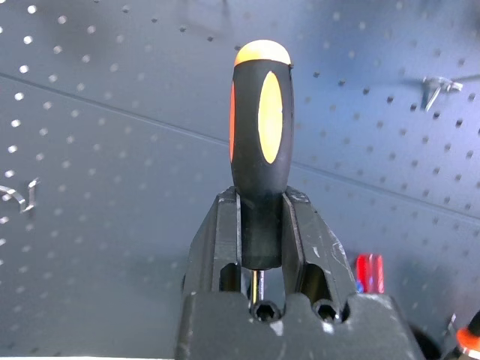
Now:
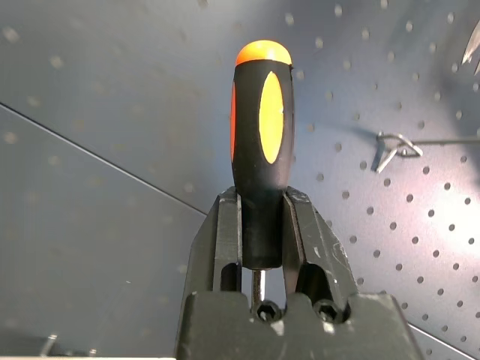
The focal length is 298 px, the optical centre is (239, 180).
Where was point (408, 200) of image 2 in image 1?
[457, 125]
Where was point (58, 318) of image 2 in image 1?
hidden
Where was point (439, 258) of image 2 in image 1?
out of view
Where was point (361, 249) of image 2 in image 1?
[422, 171]
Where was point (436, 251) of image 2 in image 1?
out of view
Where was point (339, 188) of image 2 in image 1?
[396, 132]
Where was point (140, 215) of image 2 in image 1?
hidden
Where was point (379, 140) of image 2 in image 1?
[424, 85]
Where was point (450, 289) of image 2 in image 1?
out of view
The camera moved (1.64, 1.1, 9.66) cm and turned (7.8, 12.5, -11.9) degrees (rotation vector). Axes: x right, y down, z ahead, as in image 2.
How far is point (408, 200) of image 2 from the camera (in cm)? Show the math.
In image 1: (457, 125)
Lens distortion: small
With the camera's turn undone = (457, 125) rotated by (-7.8, -12.5, 11.9) degrees = (371, 204)
Shift in x = 371 - 408 = -37 px
Pixels from centre = 371 - 239 = 132 px
Depth = (focal length * move right - pixels from centre * move ahead) / shift = (298 * 1.64 - 132 * 9.66) / (-37) = (488.72 - 1275.12) / (-37) = -786.4 / (-37) = 21.3 cm
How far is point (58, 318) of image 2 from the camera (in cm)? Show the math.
In image 1: hidden, so can't triangulate
Depth by eye ≈ 17.7 cm
